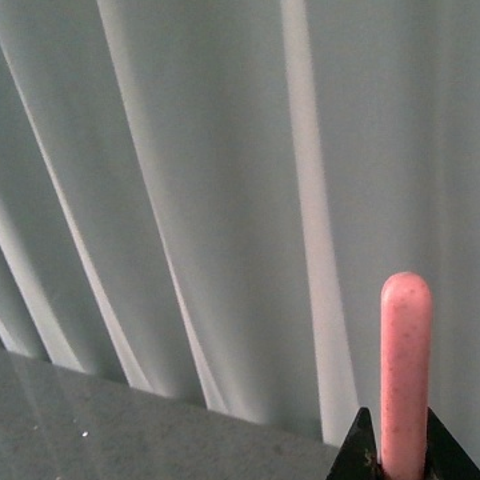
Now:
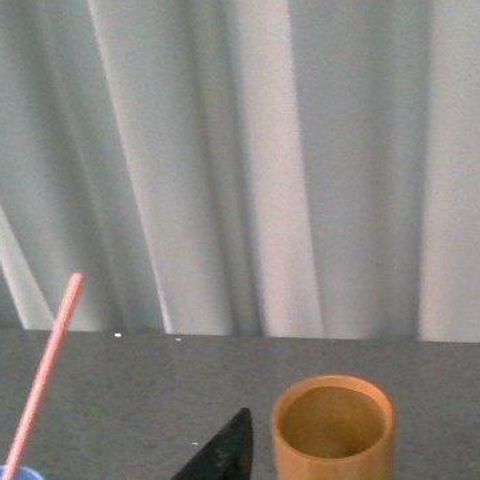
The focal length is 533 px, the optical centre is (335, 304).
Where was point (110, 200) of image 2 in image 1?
[470, 308]
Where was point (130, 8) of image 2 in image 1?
out of view
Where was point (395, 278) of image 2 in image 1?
out of view
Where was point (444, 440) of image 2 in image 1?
out of view
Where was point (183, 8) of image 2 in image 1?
out of view
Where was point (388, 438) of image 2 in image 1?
out of view
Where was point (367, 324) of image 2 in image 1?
out of view
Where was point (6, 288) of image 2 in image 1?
[314, 394]
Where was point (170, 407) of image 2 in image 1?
out of view
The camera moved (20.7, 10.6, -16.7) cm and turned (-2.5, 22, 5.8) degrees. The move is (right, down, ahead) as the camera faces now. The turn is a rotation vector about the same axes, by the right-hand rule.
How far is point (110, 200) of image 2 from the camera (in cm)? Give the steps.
Match in image 1: (470, 308)
Lens distortion: small
Corrected for the turn = (470, 308) rotated by (2.5, -22, -5.8) degrees = (261, 282)
Shift in x = 261 - 110 = 151 px
Pixels from centre = 261 - 335 = -74 px
Depth = (focal length * move right - pixels from centre * move ahead) / shift = (533 * 20.7 - (-74) * (-16.7)) / 151 = (11033.1 - 1235.8) / 151 = 9797.3 / 151 = 64.9 cm
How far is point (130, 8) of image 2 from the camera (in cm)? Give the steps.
Match in image 1: out of view, so can't triangulate
Depth ~ 46.0 cm
